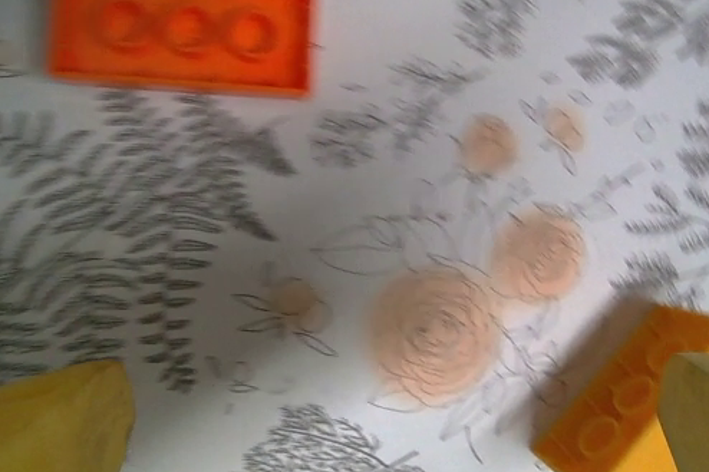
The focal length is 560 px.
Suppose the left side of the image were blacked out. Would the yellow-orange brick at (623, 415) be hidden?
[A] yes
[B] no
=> B
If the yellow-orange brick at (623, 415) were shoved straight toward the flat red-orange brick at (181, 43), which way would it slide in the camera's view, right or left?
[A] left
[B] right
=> A
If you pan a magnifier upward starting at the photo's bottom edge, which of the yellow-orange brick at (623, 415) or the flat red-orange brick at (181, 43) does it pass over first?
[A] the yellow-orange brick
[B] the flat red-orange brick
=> A
